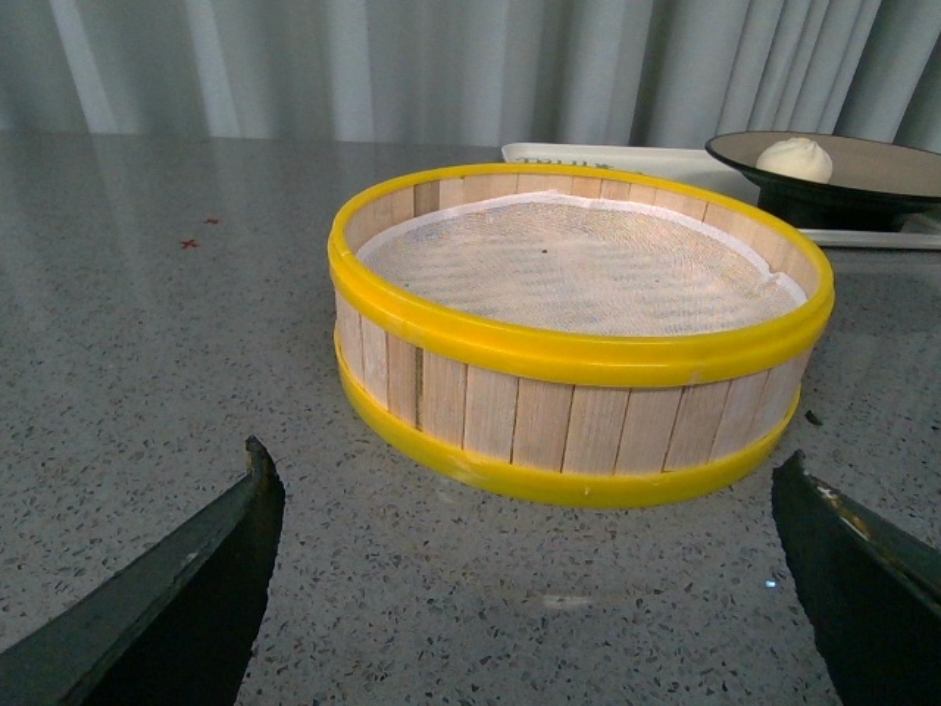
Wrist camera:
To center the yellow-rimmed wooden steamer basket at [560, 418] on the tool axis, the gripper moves 2 centimeters right and 4 centimeters down.
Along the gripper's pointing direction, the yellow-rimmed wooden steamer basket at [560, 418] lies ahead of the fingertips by 8 centimeters.
